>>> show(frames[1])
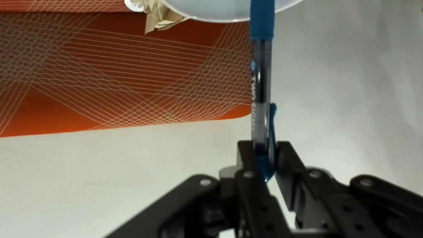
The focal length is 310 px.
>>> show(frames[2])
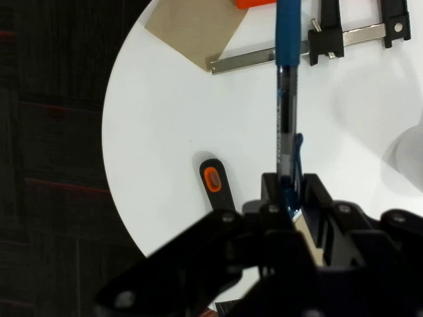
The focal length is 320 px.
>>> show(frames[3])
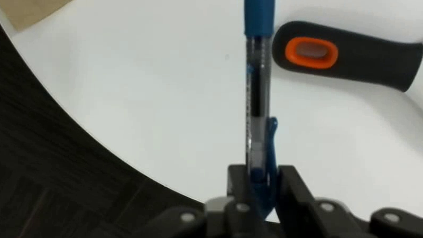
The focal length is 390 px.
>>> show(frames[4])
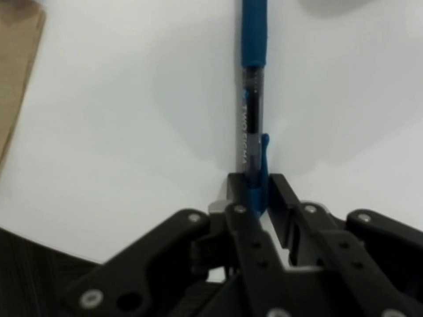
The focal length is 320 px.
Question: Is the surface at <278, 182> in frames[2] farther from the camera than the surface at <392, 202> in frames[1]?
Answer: yes

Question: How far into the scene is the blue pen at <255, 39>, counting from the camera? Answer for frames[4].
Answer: 14.6 centimetres

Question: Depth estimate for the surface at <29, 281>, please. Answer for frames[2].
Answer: 155.4 centimetres

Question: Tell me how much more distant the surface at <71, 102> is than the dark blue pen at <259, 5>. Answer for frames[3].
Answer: 19.0 centimetres

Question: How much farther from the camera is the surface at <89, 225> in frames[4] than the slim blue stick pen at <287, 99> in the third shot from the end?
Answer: 3.3 centimetres

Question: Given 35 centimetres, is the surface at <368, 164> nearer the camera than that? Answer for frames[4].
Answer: yes

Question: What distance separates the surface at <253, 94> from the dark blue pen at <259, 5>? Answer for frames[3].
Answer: 3.3 centimetres

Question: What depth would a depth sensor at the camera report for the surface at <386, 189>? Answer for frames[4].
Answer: 17.7 centimetres

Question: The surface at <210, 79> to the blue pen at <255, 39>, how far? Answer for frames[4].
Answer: 2.8 centimetres

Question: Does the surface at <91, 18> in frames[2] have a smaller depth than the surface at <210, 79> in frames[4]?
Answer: no

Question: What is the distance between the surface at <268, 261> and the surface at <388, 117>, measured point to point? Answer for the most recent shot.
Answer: 11.5 centimetres

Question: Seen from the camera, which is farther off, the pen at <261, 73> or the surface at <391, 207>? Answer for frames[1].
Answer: the pen at <261, 73>

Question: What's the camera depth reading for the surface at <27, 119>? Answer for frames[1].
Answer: 87.9 centimetres

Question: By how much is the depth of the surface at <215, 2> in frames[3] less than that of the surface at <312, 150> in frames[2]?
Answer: 15.4 centimetres

